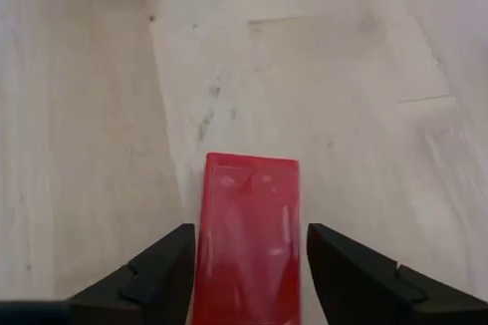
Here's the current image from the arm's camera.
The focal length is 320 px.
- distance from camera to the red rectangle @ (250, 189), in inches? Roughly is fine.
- 4 inches.
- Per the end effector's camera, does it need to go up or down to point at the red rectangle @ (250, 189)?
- Up.
